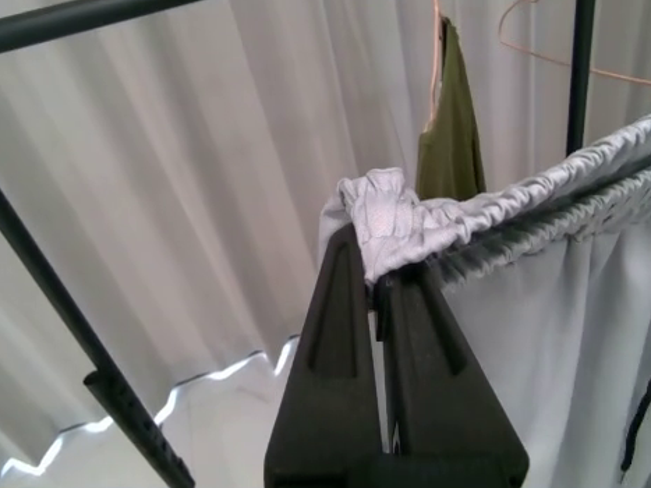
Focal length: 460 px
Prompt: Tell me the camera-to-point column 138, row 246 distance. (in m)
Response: 1.28

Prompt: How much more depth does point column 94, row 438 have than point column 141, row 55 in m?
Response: 0.37

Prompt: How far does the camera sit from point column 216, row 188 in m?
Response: 1.27

